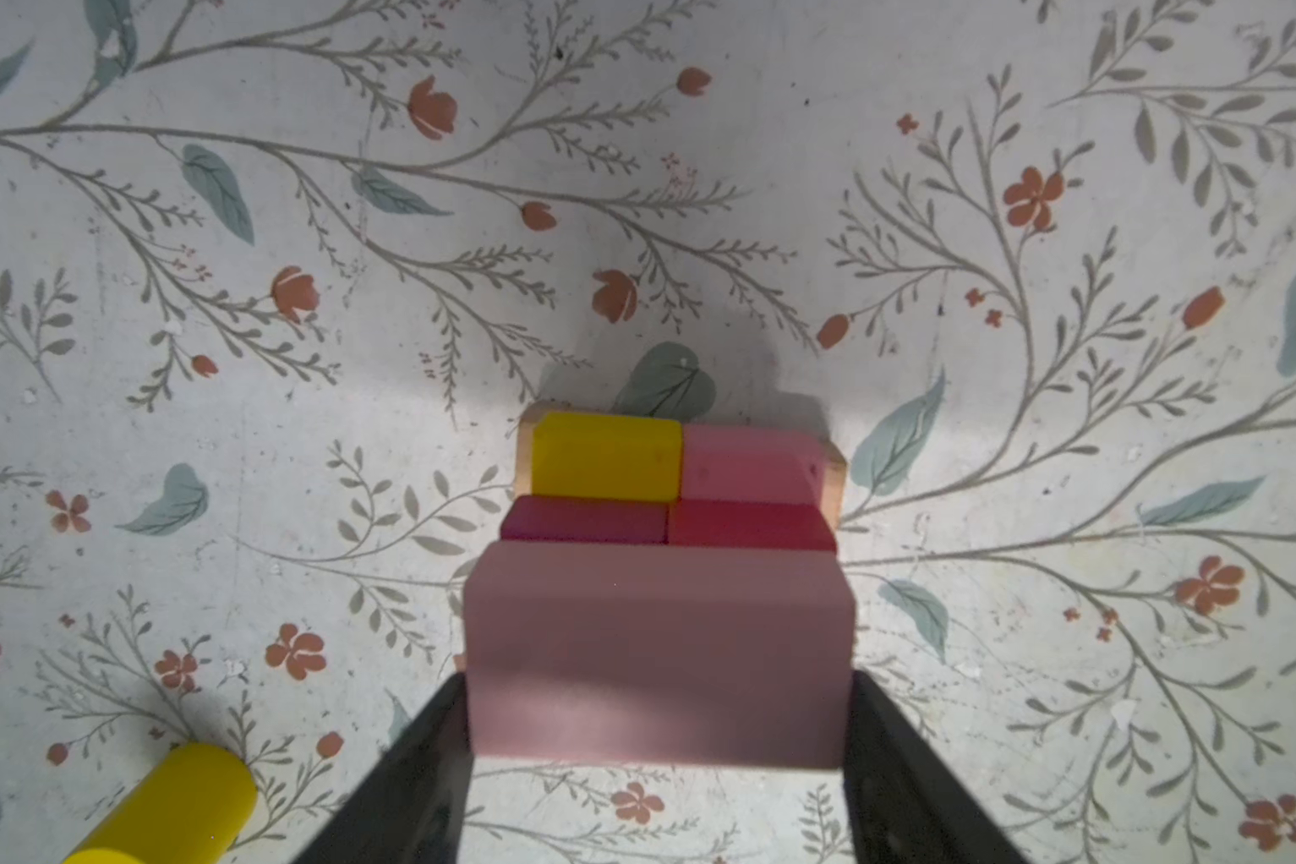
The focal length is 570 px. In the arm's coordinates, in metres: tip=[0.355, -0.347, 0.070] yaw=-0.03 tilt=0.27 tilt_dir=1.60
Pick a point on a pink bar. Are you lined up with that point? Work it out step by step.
Pink bar: pixel (656, 644)
Where the gripper would land: (651, 710)
Error right in the image ~ 0.001 m
Error up in the image ~ 0.015 m
Image right, in the arm's axes = (cos(yaw), sin(yaw)) = (cos(-0.03), sin(-0.03)) = (1.000, -0.030)
Image up, in the arm's axes = (-sin(yaw), cos(yaw)) = (0.030, 1.000)
Move = error right * image right + error up * image up = 0.001 * (1.000, -0.030) + 0.015 * (0.030, 1.000) = (0.001, 0.015) m
Goal = tip + move = (0.355, -0.347) + (0.001, 0.015) = (0.356, -0.332) m
Length of the move = sqrt(0.001**2 + 0.015**2) = 0.015 m
Lined up (within 0.02 m)? 0.015 < 0.02, so yes
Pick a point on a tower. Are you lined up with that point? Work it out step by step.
Tower: pixel (679, 488)
Where the gripper would land: (651, 710)
Error right in the image ~ 0.005 m
Error up in the image ~ 0.026 m
Image right, in the arm's axes = (cos(yaw), sin(yaw)) = (cos(-0.03), sin(-0.03)) = (1.000, -0.030)
Image up, in the arm's axes = (-sin(yaw), cos(yaw)) = (0.030, 1.000)
Move = error right * image right + error up * image up = 0.005 * (1.000, -0.030) + 0.026 * (0.030, 1.000) = (0.006, 0.026) m
Goal = tip + move = (0.355, -0.347) + (0.006, 0.026) = (0.361, -0.321) m
Length of the move = sqrt(0.006**2 + 0.026**2) = 0.027 m
Lined up (within 0.02 m)? 0.027 >= 0.02, so no
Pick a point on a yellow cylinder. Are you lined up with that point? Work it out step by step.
Yellow cylinder: pixel (155, 816)
Where the gripper would land: (651, 710)
Error right in the image ~ -0.130 m
Error up in the image ~ -0.063 m
Image right, in the arm's axes = (cos(yaw), sin(yaw)) = (cos(-0.03), sin(-0.03)) = (1.000, -0.030)
Image up, in the arm's axes = (-sin(yaw), cos(yaw)) = (0.030, 1.000)
Move = error right * image right + error up * image up = -0.130 * (1.000, -0.030) + (-0.063) * (0.030, 1.000) = (-0.132, -0.059) m
Goal = tip + move = (0.355, -0.347) + (-0.132, -0.059) = (0.223, -0.406) m
Length of the move = sqrt((-0.132)**2 + (-0.059)**2) = 0.145 m
Lined up (within 0.02 m)? 0.145 >= 0.02, so no
